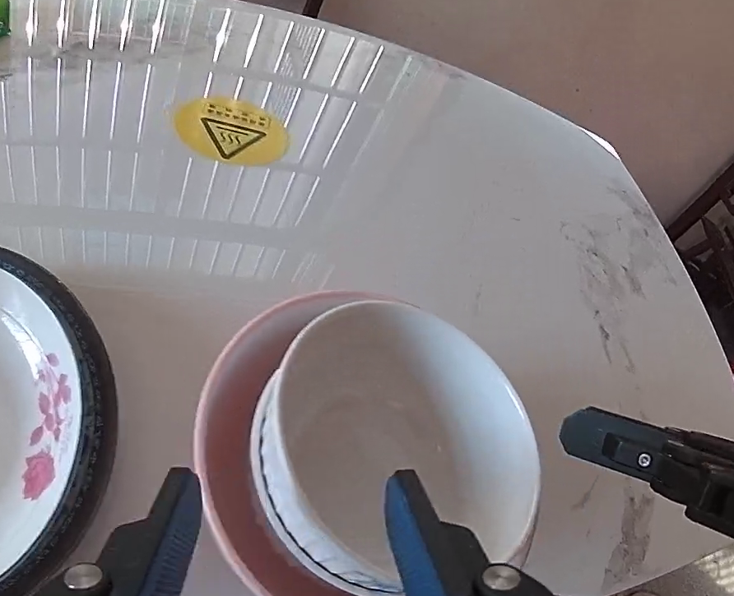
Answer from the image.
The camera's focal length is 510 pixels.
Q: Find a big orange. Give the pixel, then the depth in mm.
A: big orange not found
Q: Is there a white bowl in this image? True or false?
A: true
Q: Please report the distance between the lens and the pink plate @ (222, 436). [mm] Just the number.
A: 160
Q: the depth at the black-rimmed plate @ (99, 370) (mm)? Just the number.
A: 208
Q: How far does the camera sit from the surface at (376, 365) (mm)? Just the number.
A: 212
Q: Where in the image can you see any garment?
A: not in frame
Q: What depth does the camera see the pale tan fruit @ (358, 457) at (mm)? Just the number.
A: pale tan fruit not found
